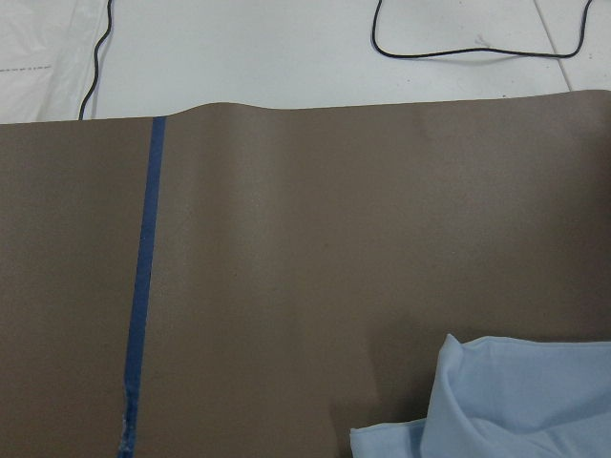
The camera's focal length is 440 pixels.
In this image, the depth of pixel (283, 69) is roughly 51.0 centimeters.
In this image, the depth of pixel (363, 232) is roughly 30.4 centimeters.
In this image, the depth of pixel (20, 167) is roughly 33.0 centimeters.
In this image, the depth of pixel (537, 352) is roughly 26.1 centimeters.
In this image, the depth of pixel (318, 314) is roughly 28.0 centimeters.
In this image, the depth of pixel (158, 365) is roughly 26.8 centimeters.
